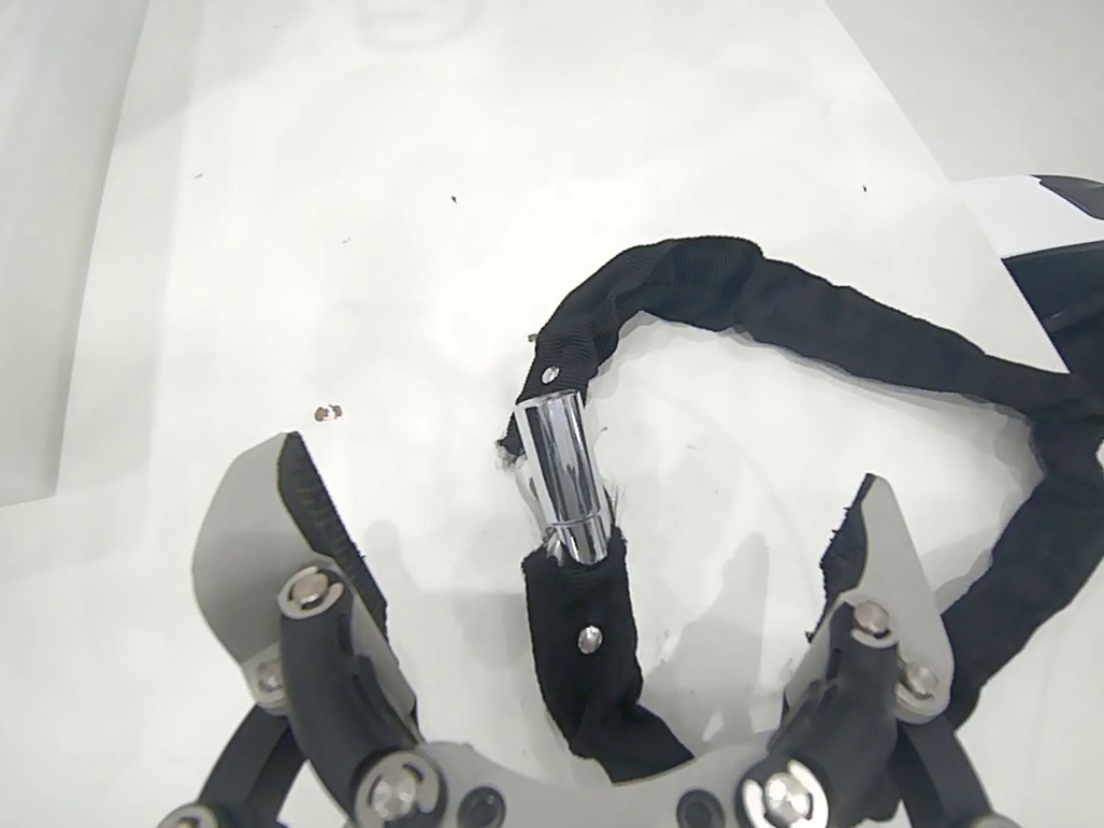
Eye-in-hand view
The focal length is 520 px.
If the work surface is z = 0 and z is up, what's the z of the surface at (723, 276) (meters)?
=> 0.019m
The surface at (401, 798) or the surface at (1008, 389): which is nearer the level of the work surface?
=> the surface at (1008, 389)
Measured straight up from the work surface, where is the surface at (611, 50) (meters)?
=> 0.000m
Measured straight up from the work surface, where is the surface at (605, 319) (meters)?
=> 0.018m
